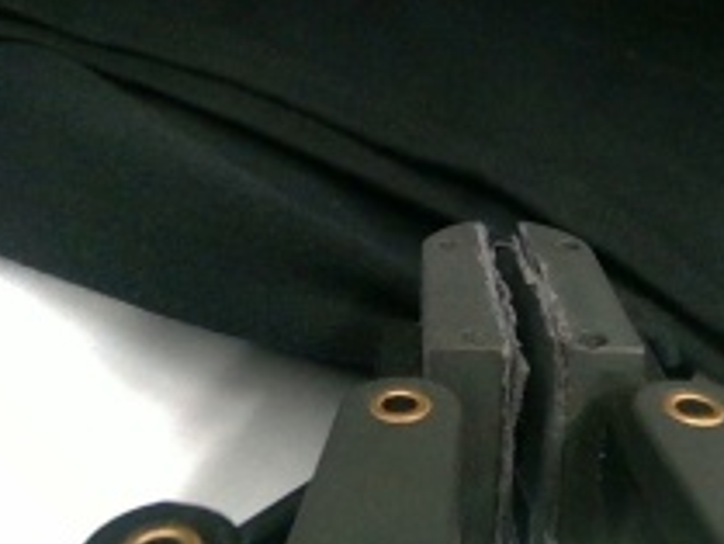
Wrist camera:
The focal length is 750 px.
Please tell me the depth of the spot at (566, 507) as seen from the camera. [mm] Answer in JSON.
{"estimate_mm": 81}
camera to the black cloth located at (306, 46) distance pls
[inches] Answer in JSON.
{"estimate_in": 7.8}
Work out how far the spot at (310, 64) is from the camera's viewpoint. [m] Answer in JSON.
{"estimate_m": 0.192}
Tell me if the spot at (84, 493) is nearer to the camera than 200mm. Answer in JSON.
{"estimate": true}
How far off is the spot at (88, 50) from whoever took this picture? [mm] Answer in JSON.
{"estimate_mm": 191}
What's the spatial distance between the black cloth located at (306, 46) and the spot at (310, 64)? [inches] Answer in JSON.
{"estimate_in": 0.3}
